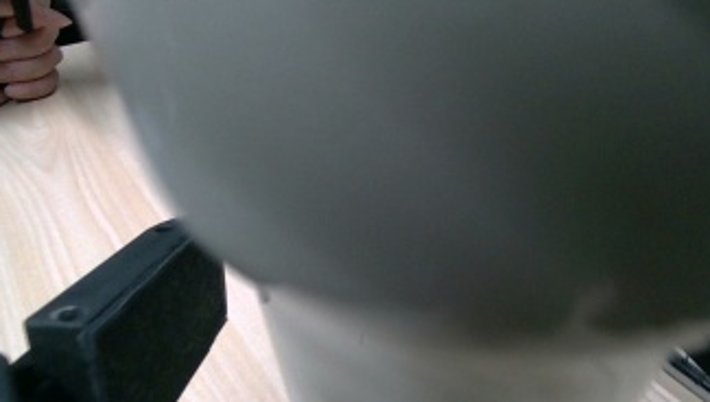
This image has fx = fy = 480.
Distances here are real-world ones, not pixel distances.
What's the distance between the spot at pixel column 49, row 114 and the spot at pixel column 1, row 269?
approximately 6.5 inches
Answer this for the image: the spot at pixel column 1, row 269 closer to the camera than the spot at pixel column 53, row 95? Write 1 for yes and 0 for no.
1
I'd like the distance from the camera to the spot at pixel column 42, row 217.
approximately 10.9 inches
